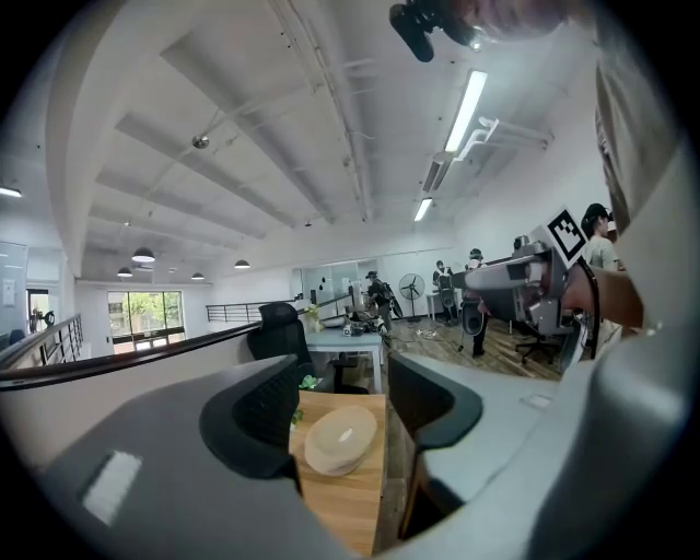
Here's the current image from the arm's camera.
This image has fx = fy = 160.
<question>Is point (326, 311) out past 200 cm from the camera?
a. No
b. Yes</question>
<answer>b</answer>
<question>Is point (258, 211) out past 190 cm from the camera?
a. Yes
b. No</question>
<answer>a</answer>
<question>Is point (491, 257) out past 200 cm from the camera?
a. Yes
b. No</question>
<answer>a</answer>
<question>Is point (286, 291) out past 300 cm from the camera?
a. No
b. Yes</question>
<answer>b</answer>
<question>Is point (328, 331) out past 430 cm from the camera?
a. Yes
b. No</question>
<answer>b</answer>
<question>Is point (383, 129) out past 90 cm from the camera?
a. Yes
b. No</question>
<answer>a</answer>
